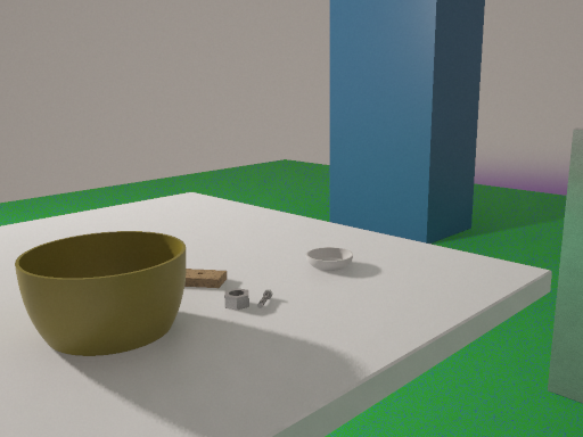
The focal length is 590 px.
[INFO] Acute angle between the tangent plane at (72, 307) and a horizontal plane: 83 deg
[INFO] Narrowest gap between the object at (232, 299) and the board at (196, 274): 0.044 m
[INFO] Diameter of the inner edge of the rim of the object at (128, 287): 0.147 m
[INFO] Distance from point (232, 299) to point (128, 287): 0.143 m
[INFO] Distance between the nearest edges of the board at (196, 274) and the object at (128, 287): 0.054 m
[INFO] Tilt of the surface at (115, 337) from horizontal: 70 deg
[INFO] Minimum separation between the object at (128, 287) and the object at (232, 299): 0.048 m
